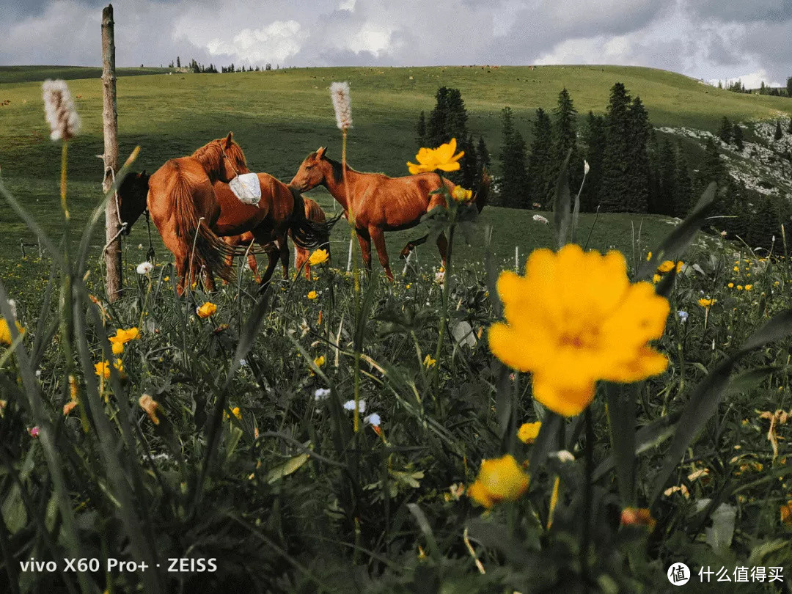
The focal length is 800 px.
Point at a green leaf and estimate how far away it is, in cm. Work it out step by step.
Position in the image: (680, 235)
Edge pixels: (642, 278), (714, 182)
Size in pixels = sqrt((714 - 642)^2 + (278 - 182)^2) = 120 px
Actual size ≈ 6.0 cm
Distance = focal length * actual size / size in pixels = 800 * 6.0 / 120 = 40.0 cm
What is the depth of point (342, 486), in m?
0.424
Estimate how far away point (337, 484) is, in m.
0.426
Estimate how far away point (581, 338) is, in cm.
36.6
